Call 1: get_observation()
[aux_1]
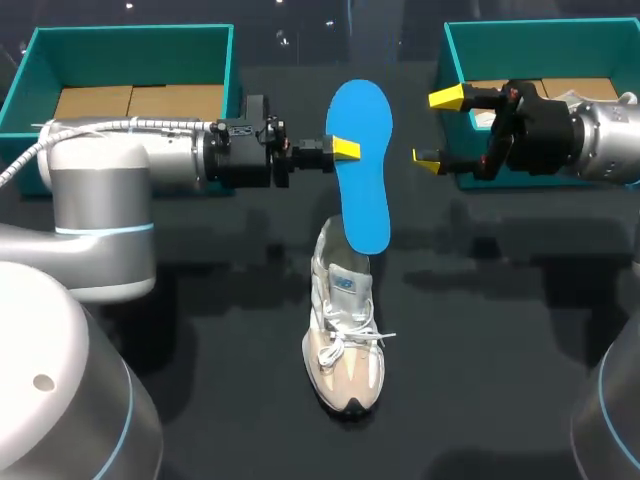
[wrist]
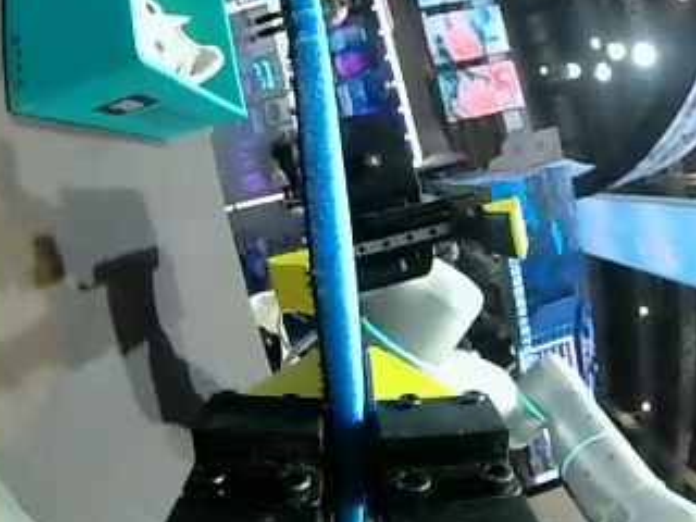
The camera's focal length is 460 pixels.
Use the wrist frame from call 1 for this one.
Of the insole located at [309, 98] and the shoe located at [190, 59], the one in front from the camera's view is the insole.
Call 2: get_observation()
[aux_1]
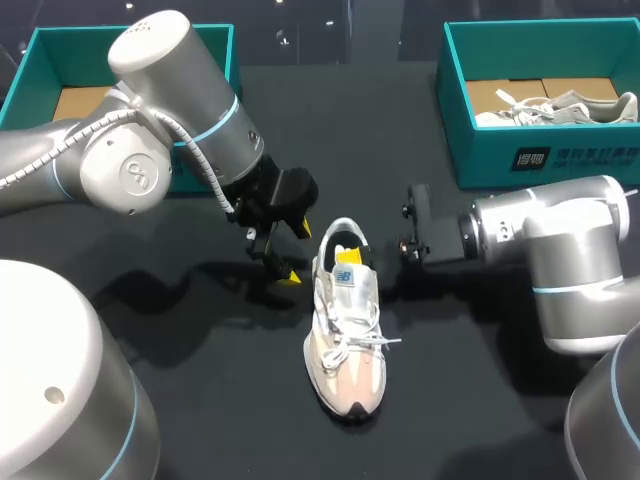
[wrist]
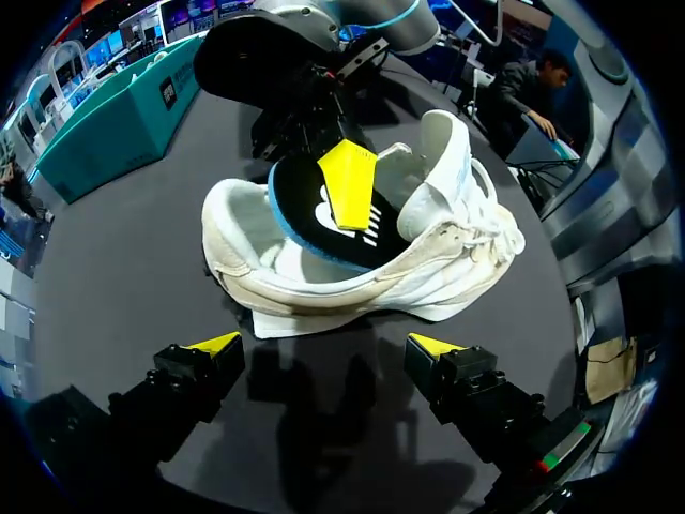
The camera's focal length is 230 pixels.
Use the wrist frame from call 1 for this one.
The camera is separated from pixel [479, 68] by 5.77 meters.
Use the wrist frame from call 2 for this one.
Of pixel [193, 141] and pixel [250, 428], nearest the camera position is pixel [250, 428].
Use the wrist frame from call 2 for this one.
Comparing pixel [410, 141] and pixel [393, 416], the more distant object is pixel [410, 141].
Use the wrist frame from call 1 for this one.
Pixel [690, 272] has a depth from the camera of 3.77 meters.
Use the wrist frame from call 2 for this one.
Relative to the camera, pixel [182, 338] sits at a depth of 0.16 meters.
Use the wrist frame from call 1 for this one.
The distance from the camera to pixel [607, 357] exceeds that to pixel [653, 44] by 2.44 meters.
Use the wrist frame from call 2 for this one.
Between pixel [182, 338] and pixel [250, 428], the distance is 0.10 meters.
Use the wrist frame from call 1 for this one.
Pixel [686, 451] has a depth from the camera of 4.49 meters.
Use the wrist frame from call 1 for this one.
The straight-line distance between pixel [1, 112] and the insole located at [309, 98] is 0.36 meters.
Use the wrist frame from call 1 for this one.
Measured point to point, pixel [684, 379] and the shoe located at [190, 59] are 6.09 meters apart.
